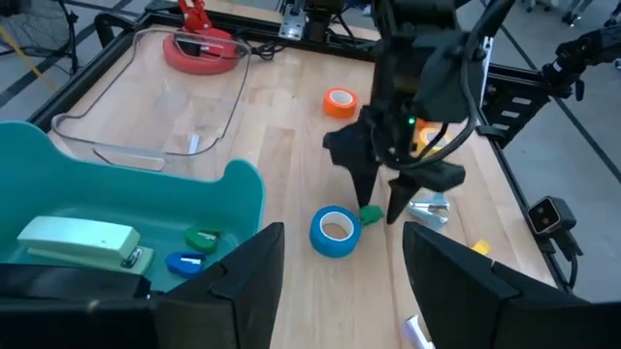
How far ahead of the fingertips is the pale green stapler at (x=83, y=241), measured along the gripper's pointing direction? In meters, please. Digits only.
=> 0.158
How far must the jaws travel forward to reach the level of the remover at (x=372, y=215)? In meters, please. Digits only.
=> 0.275
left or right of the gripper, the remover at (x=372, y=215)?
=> right
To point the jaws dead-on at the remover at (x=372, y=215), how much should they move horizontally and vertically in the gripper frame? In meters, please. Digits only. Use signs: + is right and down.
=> 0.066, 0.132
